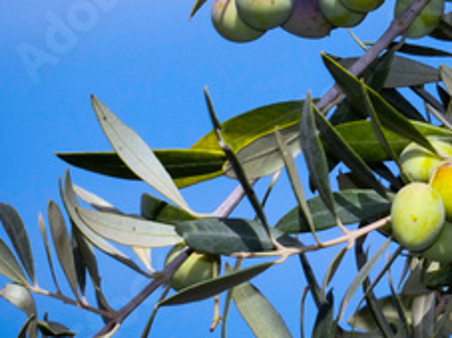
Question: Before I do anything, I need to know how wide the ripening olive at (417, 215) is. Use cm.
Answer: 2.0 cm

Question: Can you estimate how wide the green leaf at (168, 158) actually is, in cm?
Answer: 1.0 cm

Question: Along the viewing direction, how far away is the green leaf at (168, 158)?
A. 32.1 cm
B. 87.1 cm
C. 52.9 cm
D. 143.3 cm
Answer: C

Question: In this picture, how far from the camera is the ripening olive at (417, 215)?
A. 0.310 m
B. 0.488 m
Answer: B

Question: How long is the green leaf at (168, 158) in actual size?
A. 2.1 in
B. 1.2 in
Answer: A

